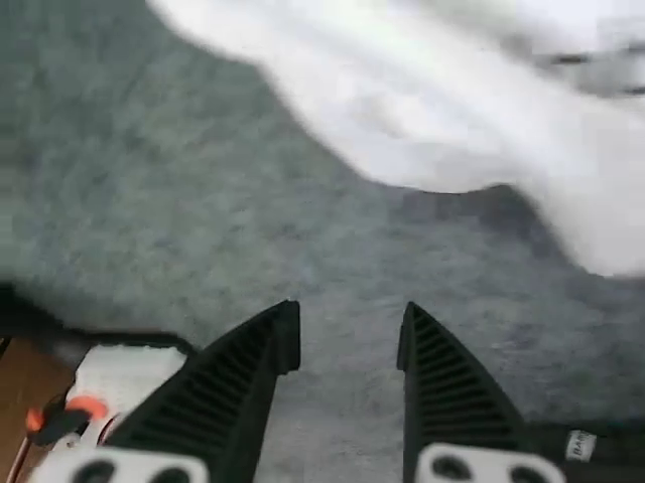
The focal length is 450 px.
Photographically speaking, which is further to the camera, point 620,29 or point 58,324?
point 58,324

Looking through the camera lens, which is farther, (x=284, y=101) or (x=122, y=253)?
(x=122, y=253)

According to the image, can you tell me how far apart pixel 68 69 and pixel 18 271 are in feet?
0.394

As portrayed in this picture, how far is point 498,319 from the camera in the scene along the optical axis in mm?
191

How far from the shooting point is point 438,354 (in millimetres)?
106

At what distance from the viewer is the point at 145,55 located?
146 mm

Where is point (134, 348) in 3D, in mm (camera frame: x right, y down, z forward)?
(-105, 57, 242)

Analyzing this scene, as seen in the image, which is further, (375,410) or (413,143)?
(375,410)

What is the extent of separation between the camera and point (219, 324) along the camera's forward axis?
224 millimetres

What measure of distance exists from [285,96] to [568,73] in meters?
0.084

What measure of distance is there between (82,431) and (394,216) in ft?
0.740

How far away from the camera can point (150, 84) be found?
151 mm

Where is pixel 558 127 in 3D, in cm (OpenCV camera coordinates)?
(6.9, -3.5, 13.8)

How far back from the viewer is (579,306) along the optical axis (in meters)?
0.179

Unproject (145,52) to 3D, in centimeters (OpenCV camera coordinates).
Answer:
(-5.9, -6.0, 14.5)

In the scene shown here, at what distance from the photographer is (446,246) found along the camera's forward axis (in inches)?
6.77

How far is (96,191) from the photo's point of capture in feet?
0.602

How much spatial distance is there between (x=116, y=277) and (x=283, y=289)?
81 mm

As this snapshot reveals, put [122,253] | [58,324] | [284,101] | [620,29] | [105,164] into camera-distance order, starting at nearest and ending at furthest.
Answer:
[620,29]
[284,101]
[105,164]
[122,253]
[58,324]

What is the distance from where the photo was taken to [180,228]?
189 millimetres

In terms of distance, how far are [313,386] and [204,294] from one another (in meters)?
0.080

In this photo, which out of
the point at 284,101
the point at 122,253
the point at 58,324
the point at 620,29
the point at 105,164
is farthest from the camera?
the point at 58,324
